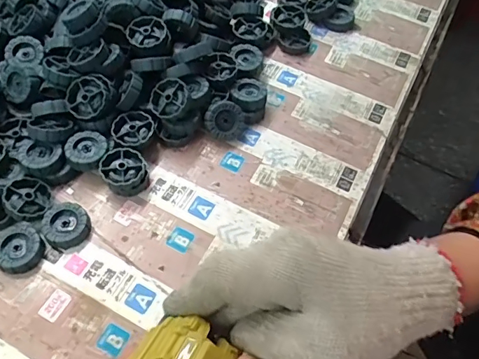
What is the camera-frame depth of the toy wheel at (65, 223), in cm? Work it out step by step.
Opposite edges: (40, 226), (91, 226)
Physical size across the line of sight ≈ 4.4 cm
Size in pixels = 91 - 40 = 51 px
Focal length ≈ 450 px
Depth = focal length · physical size / size in pixels = 450 · 4.4 / 51 = 38.8 cm
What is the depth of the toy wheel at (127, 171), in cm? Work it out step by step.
Opposite edges: (98, 171), (148, 171)
Physical size across the line of sight ≈ 4.6 cm
Size in pixels = 148 - 98 = 50 px
Depth = focal length · physical size / size in pixels = 450 · 4.6 / 50 = 41.4 cm
